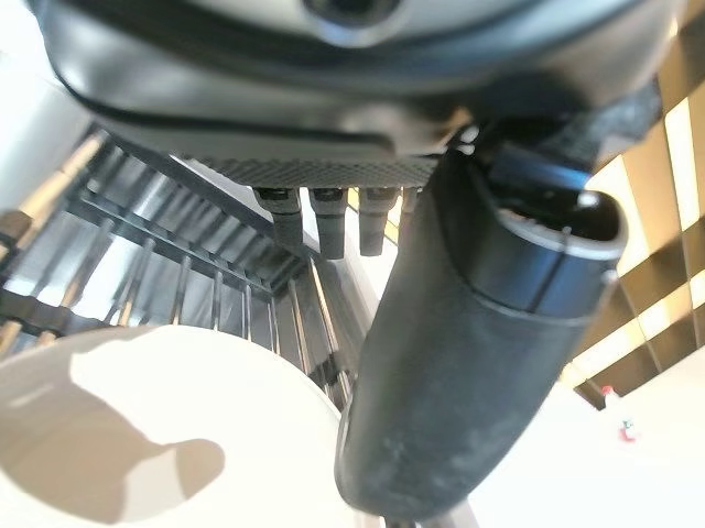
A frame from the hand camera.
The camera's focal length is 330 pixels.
What's the camera depth reading for the point at x=421, y=468? The point at x=421, y=468 sits about 2.9 inches away.
depth of the point at x=365, y=446 About 3.1 inches.
depth of the point at x=39, y=496 Roughly 5.3 inches.
How far do you reckon the point at x=39, y=496 is from the point at x=269, y=144? It's about 7.1 inches.
Judging from the image, how far is the point at x=312, y=168 from the point at x=505, y=364? That's roughly 2.2 inches.
How far does the point at x=421, y=468 sit from the point at x=152, y=63? Close to 3.3 inches.
Where along the depth axis is the point at x=152, y=63, counting from the camera? 1.7 inches, roughly.
Tell me the distance from the camera to the point at x=505, y=364. Roughly 2.1 inches from the viewpoint.
